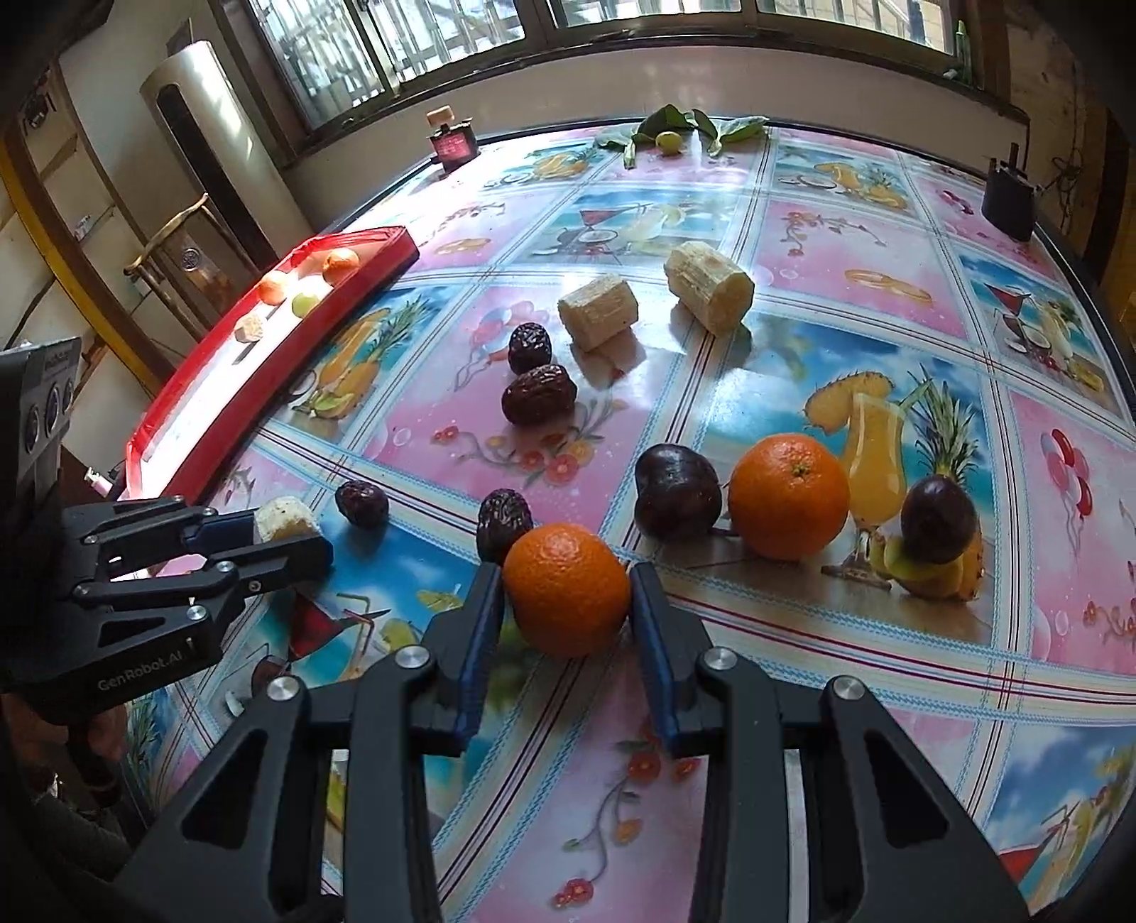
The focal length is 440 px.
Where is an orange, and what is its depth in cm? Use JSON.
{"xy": [569, 591], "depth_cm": 10.0}
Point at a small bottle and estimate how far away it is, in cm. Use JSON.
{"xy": [455, 145], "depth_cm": 45.4}
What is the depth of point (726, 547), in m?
0.13
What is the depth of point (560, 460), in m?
0.16
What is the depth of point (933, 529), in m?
0.09
